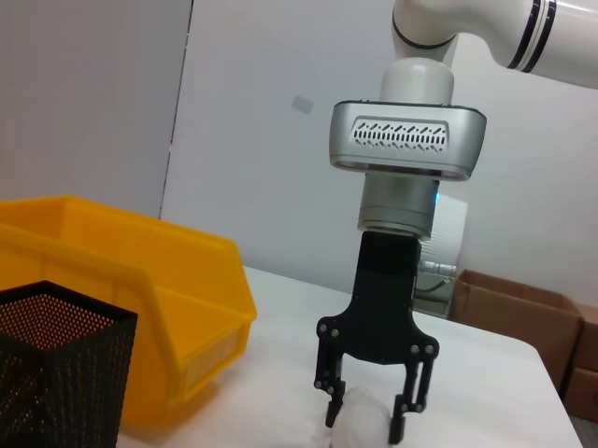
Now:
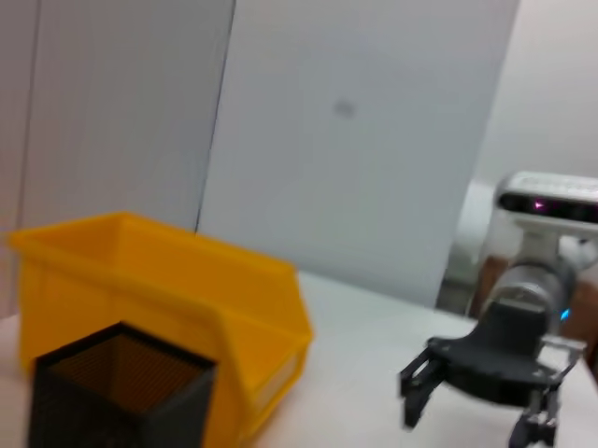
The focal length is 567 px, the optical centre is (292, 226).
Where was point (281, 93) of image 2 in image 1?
[240, 94]
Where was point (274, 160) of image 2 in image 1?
[233, 160]
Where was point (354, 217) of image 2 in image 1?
[313, 216]
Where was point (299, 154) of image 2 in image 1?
[258, 154]
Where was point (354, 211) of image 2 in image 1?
[313, 210]
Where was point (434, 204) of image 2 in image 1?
hidden
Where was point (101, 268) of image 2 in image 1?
[31, 235]
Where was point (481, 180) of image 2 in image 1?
[453, 198]
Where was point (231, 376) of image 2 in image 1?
[160, 340]
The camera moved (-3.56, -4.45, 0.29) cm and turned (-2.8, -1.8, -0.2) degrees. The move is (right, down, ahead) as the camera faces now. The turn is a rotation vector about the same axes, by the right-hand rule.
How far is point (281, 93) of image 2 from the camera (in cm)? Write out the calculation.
In image 1: (240, 94)
Lens distortion: small
With the camera's turn undone = (240, 94) rotated by (2.8, 1.8, 0.2) degrees = (258, 65)
Disparity in y = 65 - 93 = -28 px
Pixels from centre = 65 - 226 = -161 px
Depth = (focal length * move down - pixels from centre * move ahead) / disparity = (567 * (-4.45) - (-161) * 0.29) / (-28) = (-2523.15 - (-46.69)) / (-28) = -2476.46 / (-28) = 88.4 cm
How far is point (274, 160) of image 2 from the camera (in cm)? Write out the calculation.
In image 1: (233, 160)
Lens distortion: small
With the camera's turn undone = (233, 160) rotated by (2.8, 1.8, 0.2) degrees = (251, 132)
Disparity in y = 132 - 160 = -28 px
Pixels from centre = 132 - 226 = -94 px
Depth = (focal length * move down - pixels from centre * move ahead) / disparity = (567 * (-4.45) - (-94) * 0.29) / (-28) = (-2523.15 - (-27.26)) / (-28) = -2495.89 / (-28) = 89.1 cm
